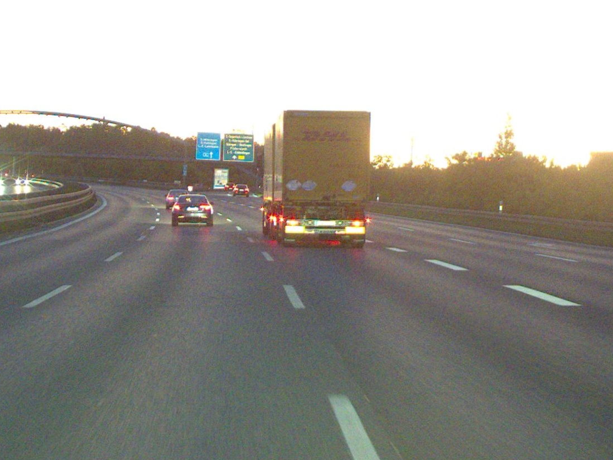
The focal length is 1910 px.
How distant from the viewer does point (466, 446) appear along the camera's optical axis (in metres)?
11.8

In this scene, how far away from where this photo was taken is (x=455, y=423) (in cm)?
1297

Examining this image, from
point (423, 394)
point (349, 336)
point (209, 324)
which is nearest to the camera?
point (423, 394)

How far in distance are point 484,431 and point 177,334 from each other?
8957 mm

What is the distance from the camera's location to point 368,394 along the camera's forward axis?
1479cm

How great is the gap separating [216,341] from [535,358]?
3734mm

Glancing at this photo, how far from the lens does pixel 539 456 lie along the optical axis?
444 inches

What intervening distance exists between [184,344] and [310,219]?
35.1 meters

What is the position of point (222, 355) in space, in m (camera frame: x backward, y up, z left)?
(-18.42, -1.21, 0.81)

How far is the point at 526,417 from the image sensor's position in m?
13.4

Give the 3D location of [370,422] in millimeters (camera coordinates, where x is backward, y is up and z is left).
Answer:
(-12993, -1300, -437)

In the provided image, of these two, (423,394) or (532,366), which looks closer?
(423,394)

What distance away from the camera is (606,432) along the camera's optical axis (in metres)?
12.4

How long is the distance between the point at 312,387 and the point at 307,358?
2.64 meters

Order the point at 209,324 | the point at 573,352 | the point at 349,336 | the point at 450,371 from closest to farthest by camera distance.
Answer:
1. the point at 450,371
2. the point at 573,352
3. the point at 349,336
4. the point at 209,324

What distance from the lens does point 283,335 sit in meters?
21.0

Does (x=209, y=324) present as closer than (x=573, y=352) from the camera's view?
No

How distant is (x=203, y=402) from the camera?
46.5 feet

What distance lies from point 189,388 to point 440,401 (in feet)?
6.98

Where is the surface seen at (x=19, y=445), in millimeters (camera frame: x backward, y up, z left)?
(-11634, -1309, 1757)

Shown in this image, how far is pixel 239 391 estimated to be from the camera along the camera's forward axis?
15.1 meters

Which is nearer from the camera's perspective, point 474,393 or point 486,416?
point 486,416

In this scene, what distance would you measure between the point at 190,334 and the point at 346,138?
3363 centimetres
